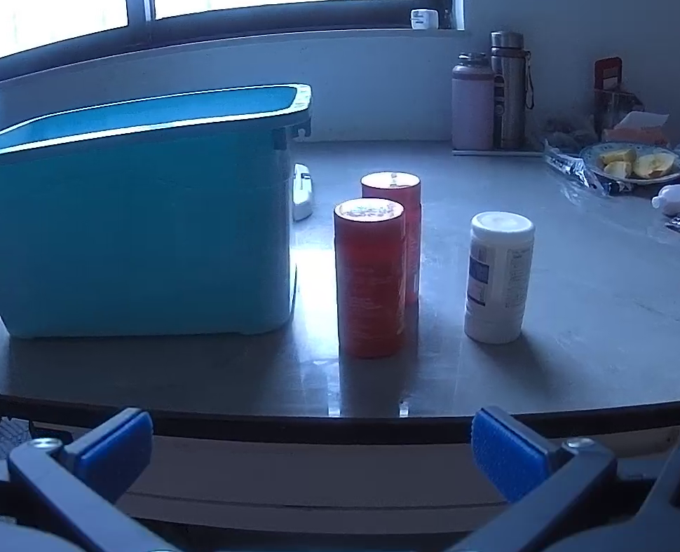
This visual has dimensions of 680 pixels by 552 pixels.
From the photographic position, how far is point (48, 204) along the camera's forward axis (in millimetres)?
333

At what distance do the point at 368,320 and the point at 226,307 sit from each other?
10.9 cm

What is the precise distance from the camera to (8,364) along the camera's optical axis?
37.2cm

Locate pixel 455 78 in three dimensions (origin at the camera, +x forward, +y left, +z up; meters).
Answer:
(0.915, -0.217, 0.370)

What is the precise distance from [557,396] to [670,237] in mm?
388

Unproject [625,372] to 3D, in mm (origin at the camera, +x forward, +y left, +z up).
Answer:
(340, -211, -69)

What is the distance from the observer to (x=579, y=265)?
504 millimetres

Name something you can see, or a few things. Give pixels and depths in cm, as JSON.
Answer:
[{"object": "teal plastic bin", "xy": [123, 233], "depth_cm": 34.9}, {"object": "white bottle", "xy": [498, 279], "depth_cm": 35.8}, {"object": "grey table", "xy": [601, 324], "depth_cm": 39.9}]

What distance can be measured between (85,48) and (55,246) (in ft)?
3.279

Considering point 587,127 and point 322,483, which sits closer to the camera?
point 322,483

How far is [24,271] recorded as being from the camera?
36.3 centimetres

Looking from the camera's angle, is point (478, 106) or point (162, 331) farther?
point (478, 106)

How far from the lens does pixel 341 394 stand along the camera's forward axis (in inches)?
13.40

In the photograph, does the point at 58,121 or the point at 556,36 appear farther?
the point at 556,36

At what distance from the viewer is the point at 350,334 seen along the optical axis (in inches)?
14.56

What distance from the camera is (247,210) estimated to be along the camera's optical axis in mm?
348

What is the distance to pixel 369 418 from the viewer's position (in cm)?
31.9

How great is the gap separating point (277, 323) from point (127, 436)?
0.296m
